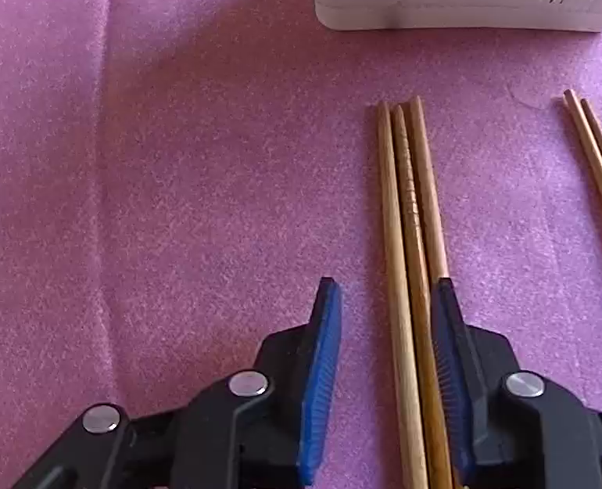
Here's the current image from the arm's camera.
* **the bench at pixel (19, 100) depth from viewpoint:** 17.0 cm
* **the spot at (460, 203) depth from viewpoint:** 15.2 cm
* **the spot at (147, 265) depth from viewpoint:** 15.3 cm
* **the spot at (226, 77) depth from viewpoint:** 16.6 cm
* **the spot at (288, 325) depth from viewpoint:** 14.7 cm
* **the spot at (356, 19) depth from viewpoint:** 15.9 cm
